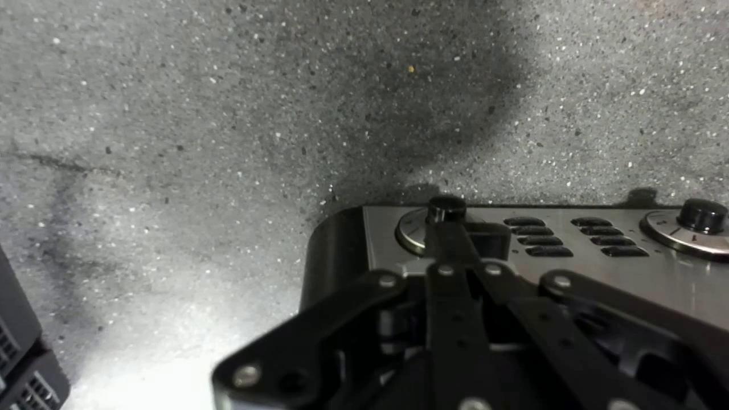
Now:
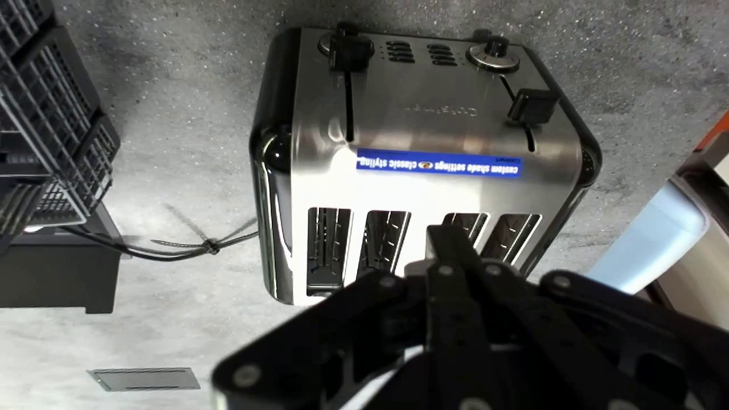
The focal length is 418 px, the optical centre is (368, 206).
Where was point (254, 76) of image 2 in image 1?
[284, 280]
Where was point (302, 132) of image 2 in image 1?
out of view
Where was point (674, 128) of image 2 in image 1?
out of view
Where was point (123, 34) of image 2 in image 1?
[83, 234]
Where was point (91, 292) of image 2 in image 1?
out of view
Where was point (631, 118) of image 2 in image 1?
out of view
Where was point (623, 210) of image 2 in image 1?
out of view
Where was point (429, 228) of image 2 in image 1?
moved
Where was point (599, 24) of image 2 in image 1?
out of view
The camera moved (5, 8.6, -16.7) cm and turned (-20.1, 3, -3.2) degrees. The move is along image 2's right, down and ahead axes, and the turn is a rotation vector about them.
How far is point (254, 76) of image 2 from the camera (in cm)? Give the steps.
Same point in image 1: (284, 280)
Lens distortion: small
Without the rotation = (284, 280) rotated by (20.1, -3, 3.2) degrees = (261, 126)
Shift in y = 126 − 76 = 50 px
Pixels from centre = 126 − 206 = -80 px
Depth = (focal length × move down − pixels from centre × move ahead) ÷ shift = (418 × 8.6 − (-80) × (-16.7)) ÷ 50 = (3594.8 − 1336) ÷ 50 = 2258.8 ÷ 50 = 45.2 cm
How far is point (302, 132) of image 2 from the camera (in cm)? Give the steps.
Same point in image 1: out of view, so can't triangulate
Depth by eye ≈ 29.4 cm
